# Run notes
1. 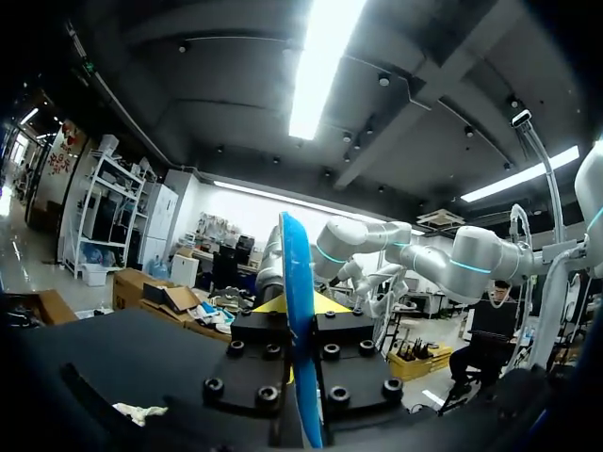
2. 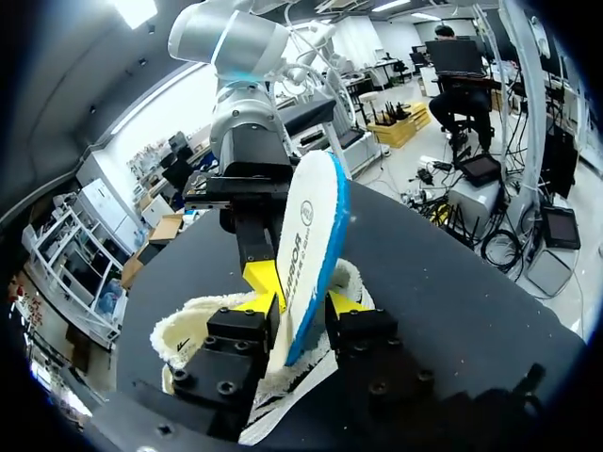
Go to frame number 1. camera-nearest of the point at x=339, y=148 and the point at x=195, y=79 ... point at x=195, y=79
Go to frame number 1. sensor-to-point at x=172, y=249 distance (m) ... 3.9
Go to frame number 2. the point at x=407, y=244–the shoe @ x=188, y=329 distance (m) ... 0.2
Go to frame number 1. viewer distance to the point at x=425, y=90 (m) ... 1.5
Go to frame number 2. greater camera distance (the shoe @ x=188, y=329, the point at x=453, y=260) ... point at x=453, y=260
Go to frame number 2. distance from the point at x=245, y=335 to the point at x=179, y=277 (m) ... 0.4
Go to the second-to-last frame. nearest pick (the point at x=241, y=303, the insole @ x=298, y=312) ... insole @ x=298, y=312
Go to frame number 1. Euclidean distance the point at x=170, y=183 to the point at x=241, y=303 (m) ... 4.3
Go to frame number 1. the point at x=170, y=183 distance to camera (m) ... 4.2
